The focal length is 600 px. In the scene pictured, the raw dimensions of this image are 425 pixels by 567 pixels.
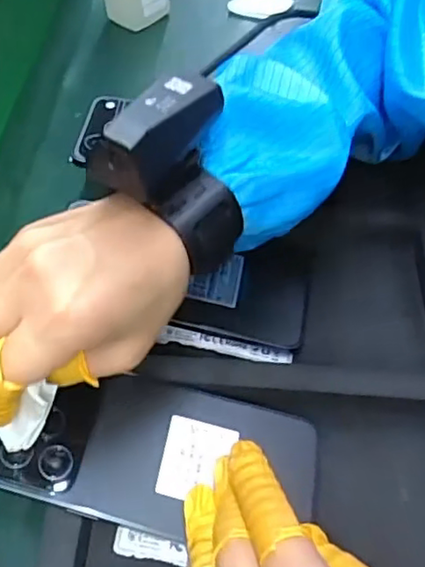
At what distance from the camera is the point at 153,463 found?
1.005 ft

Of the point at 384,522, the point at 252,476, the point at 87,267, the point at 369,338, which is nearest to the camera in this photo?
the point at 87,267

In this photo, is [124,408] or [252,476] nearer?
[252,476]

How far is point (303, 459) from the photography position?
0.324 m

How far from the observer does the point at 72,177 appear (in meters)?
0.455

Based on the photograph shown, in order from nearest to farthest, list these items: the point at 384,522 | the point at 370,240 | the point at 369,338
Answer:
the point at 384,522 < the point at 369,338 < the point at 370,240

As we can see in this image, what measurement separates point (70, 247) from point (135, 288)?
0.033 metres

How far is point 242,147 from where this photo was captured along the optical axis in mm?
297

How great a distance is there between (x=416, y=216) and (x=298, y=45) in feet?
0.430

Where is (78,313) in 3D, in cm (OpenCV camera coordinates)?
(-5.3, 1.2, 23.6)

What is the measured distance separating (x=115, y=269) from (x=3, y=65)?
56.1 cm

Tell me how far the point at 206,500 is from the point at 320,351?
4.22 inches

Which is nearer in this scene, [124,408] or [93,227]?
[93,227]

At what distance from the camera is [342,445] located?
13.07 inches

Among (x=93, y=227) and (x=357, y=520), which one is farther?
(x=357, y=520)

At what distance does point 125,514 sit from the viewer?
291 mm

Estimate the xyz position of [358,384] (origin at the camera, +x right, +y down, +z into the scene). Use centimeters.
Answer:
(7.3, 5.1, 33.0)

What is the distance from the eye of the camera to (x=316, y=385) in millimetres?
331

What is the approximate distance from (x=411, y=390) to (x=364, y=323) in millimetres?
47

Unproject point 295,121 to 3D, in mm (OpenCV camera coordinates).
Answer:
(39, -79, 299)

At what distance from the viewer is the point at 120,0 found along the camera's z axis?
571 mm

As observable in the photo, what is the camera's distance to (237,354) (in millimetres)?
365

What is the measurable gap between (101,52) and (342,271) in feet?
1.158
